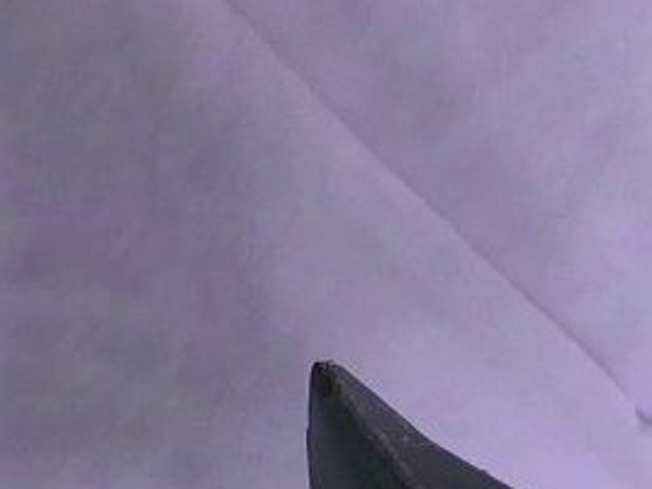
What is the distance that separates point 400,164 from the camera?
0.631 feet

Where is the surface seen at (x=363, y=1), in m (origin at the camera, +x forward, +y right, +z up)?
(0.175, 0.006, 0.044)

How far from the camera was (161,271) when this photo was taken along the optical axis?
185 mm

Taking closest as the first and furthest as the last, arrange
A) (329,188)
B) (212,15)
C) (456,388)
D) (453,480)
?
(453,480) → (212,15) → (329,188) → (456,388)

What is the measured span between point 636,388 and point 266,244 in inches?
4.24

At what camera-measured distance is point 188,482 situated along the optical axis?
0.210m

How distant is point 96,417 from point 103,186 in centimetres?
5.2

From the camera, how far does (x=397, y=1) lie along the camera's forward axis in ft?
0.580

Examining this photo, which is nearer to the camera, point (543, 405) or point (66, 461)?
point (66, 461)

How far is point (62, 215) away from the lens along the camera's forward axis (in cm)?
17.2

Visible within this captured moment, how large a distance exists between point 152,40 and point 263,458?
0.325ft

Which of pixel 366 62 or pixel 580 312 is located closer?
pixel 366 62

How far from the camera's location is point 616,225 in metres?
0.218

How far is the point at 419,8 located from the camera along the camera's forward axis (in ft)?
0.588

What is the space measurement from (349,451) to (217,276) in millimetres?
78

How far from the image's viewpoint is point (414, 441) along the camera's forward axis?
11.2cm

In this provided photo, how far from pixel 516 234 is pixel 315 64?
0.203 feet

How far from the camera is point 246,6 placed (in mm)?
168

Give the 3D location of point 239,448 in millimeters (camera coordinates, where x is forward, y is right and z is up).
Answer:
(211, -19, -45)

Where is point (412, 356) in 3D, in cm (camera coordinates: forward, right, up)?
(21.5, 1.8, -2.5)

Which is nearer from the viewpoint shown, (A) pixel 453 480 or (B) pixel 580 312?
(A) pixel 453 480

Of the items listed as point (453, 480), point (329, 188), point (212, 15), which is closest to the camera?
point (453, 480)

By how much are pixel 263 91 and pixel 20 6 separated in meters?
0.046
